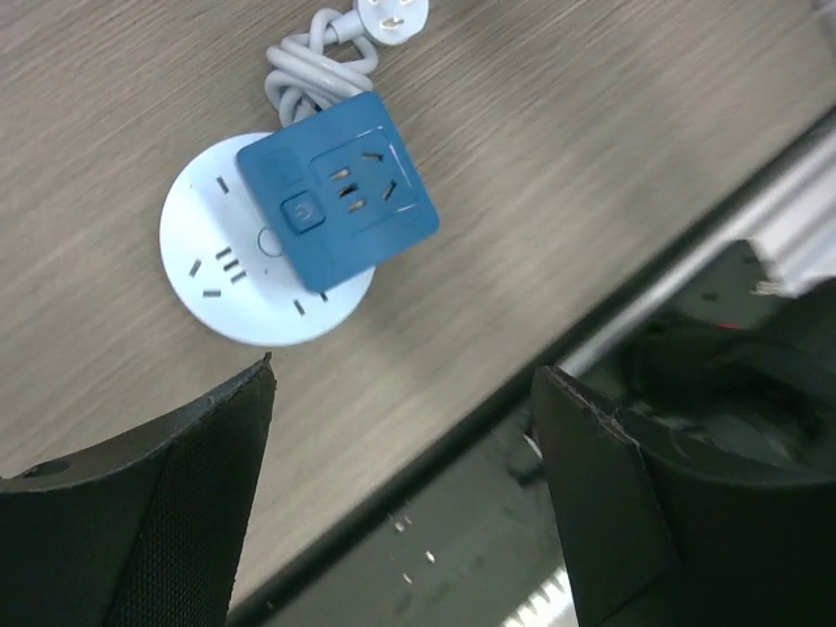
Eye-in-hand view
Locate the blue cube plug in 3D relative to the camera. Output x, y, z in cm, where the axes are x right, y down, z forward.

-3.1, -4.8, 18.8

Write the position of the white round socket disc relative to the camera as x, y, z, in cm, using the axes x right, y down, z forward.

-8.9, -2.2, 23.8

